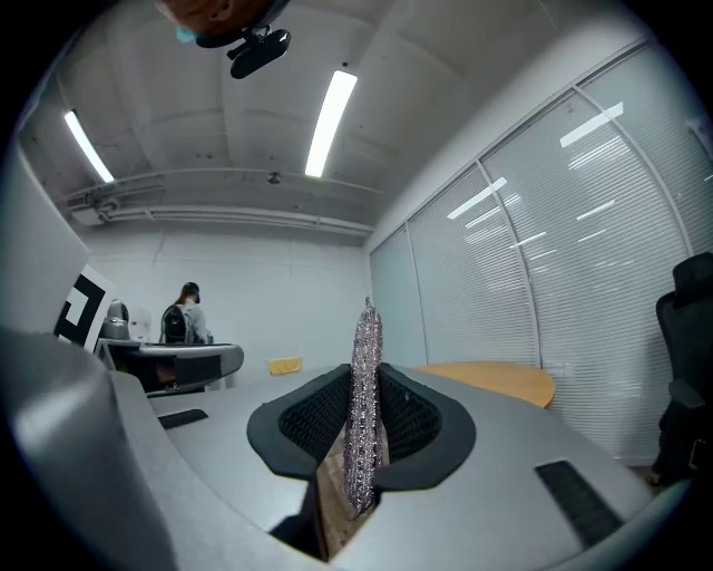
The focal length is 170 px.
the surface at (355, 178) depth - 2.64 m
camera-to-surface at (358, 291) distance - 2.88 m
the surface at (306, 211) distance from viewpoint - 2.67 m
